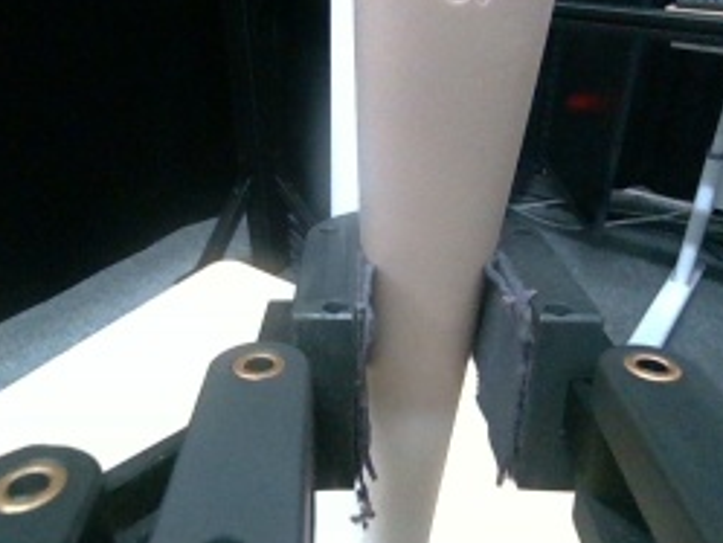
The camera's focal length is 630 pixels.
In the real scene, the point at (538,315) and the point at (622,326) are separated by 1564 millimeters, point to point.
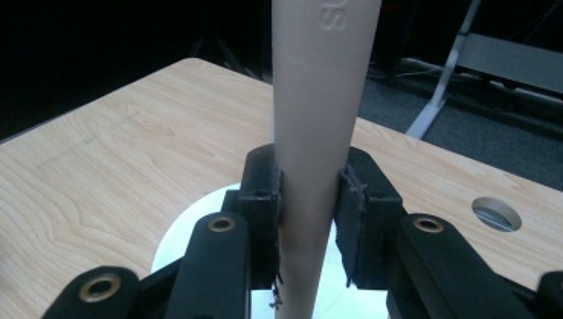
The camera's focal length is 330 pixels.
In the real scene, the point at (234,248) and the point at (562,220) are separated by 442 millimeters, point to point.
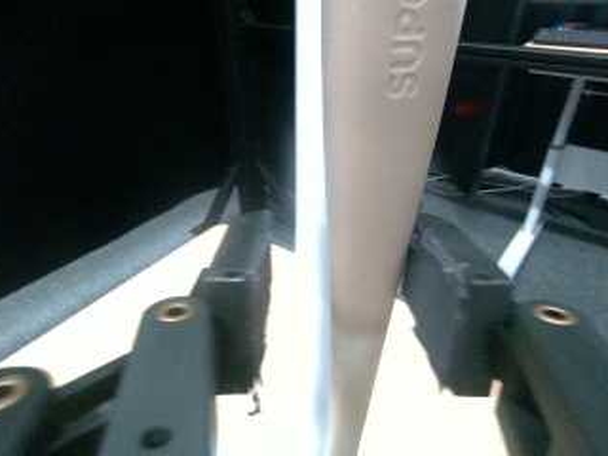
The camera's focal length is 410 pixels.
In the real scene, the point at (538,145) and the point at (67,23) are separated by 1819 millimeters, point to point.
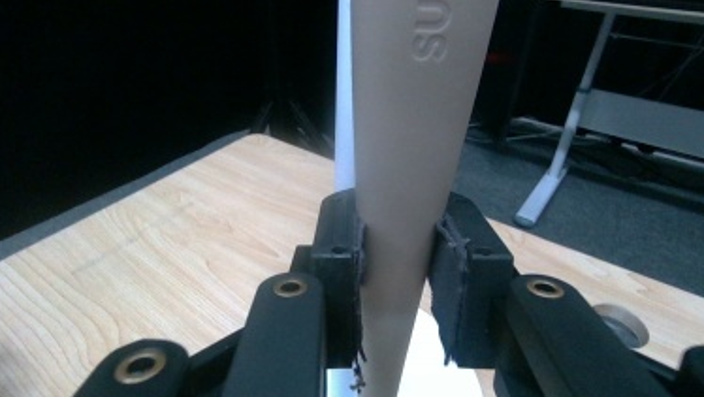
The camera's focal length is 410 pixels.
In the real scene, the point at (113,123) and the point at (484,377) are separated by 1440 millimeters, point to point.
